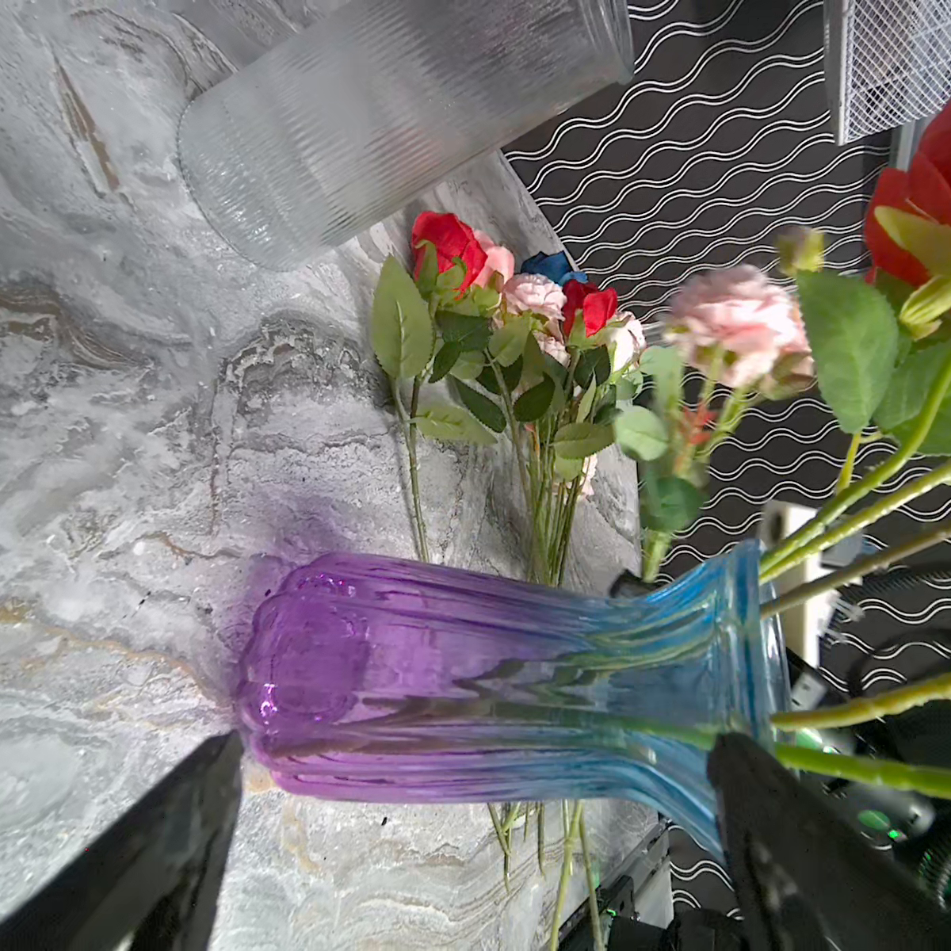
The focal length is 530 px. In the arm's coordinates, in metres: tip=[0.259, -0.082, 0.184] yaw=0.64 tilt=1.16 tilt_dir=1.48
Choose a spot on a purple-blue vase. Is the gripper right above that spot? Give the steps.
Purple-blue vase: at (433, 685)
Spot straight below the gripper: (41, 687)
Gap right in the image ≈ 0.093 m
Gap up in the image ≈ -0.003 m
Image right, in the arm's axes = (cos(yaw), sin(yaw)) = (cos(0.64), sin(0.64)) = (0.802, 0.597)
Image up, in the arm's axes = (-sin(yaw), cos(yaw)) = (-0.597, 0.802)
Move = gap right × image right + gap up × image up = 0.093 × (0.802, 0.597) + (-0.003) × (-0.597, 0.802) = (0.076, 0.053) m
Target = tip + move = (0.259, -0.082) + (0.076, 0.053) = (0.335, -0.029) m
Distance to move = √(0.076² + 0.053²) = 0.093 m
Lined up (within 0.02 m)? 0.093 ≥ 0.02, so no
